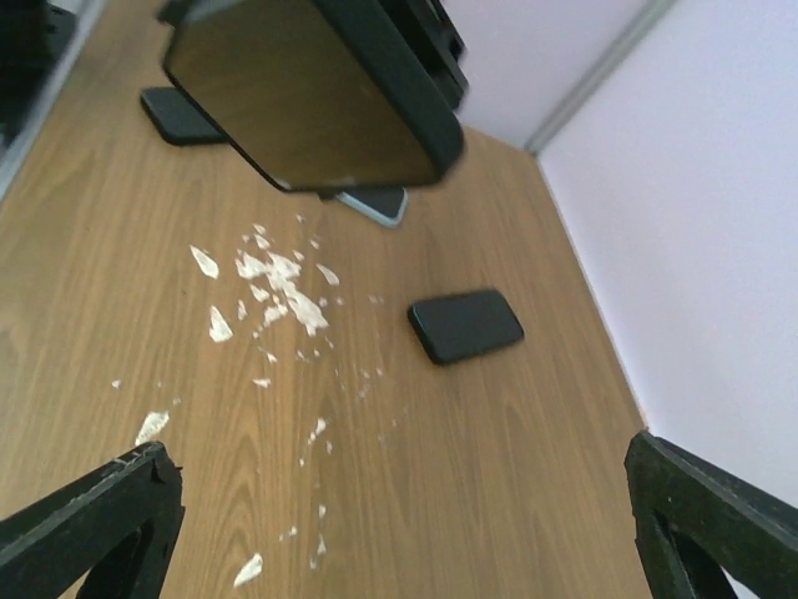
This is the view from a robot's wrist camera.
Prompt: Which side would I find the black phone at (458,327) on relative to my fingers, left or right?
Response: right

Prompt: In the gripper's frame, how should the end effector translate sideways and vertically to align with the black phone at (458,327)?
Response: Right 6.2 cm, then down 19.0 cm.

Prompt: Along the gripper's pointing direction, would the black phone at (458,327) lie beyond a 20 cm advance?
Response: Yes.

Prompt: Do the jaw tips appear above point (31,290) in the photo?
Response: No.

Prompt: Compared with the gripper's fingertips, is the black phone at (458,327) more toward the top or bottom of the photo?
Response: Top.

